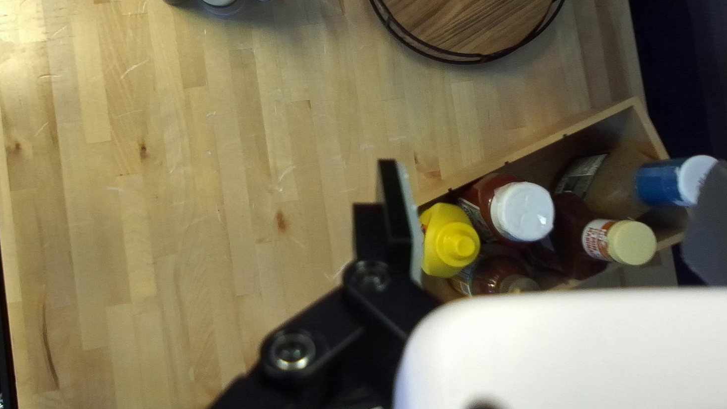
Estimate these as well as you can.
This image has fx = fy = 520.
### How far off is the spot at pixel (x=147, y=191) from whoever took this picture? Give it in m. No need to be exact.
About 0.57 m

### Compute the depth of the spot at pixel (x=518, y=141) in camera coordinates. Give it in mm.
About 630 mm

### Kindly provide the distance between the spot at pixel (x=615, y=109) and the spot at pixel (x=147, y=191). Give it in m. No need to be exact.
About 0.49 m

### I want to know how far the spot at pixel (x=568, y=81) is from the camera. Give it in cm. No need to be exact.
About 64 cm

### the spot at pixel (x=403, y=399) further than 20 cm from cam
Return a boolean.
False

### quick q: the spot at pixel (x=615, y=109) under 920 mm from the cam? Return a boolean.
True

